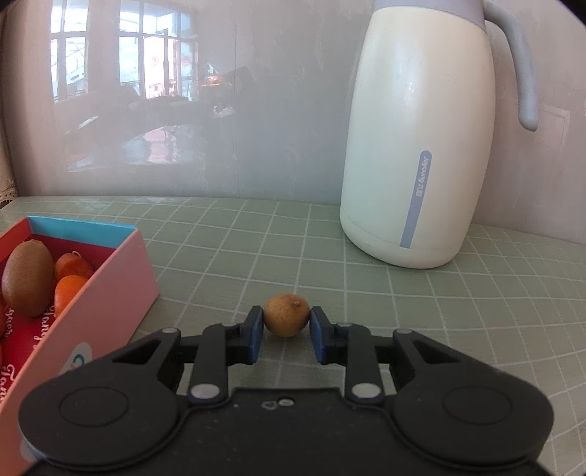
The spot at pixel (x=284, y=29) lies at roughly 23.1 cm from the camera.
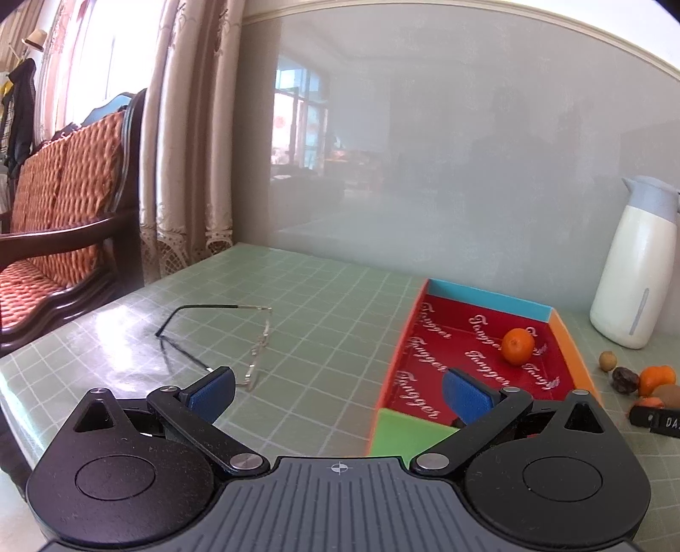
The spot at pixel (x=165, y=180) lies at roughly 52.5 cm from the camera.
